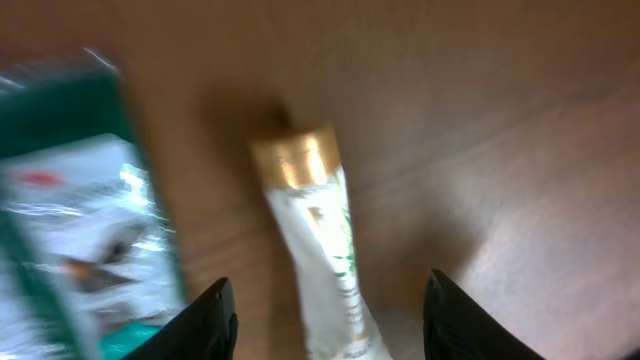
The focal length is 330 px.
Gripper-frame vertical error to the tube?
Estimate: 0.006 m up.
How far forward must the end effector still travel before its fingertips draw level with the tube?
I'd say 0.094 m.
Looking at this frame, should the TCP go left to align with the tube?
yes
